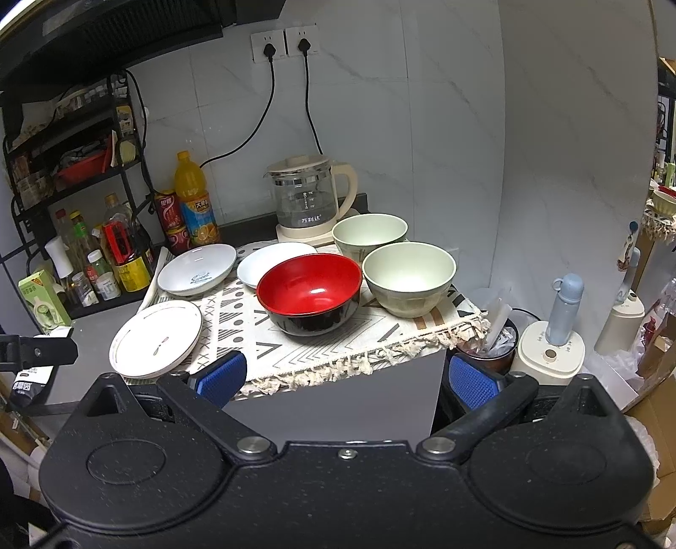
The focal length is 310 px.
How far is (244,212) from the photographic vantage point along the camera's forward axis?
0.820 m

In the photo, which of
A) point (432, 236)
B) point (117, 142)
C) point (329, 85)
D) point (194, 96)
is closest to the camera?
point (117, 142)

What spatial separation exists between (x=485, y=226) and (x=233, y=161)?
0.898 m

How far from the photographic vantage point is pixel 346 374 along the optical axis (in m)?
0.459

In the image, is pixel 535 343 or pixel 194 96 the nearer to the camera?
pixel 194 96

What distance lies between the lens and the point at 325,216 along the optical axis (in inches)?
27.85

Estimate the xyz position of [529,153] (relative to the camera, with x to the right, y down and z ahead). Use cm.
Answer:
(59.7, -41.2, 84.0)

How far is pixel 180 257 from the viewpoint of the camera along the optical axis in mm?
697

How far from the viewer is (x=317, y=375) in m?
0.444

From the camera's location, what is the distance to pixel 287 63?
0.643 meters

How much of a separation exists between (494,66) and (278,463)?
1.151 m

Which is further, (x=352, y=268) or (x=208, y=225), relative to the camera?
(x=208, y=225)

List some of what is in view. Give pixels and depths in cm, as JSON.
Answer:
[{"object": "blue flask", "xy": [564, 305], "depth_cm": 62.4}, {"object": "red bowl", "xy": [310, 291], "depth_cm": 53.7}]

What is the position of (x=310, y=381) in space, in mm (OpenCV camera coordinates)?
(-53, 151, 447)

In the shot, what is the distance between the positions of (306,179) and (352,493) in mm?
661

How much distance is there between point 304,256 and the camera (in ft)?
1.760

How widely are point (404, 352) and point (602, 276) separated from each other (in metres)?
0.688

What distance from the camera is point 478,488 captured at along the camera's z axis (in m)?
0.042
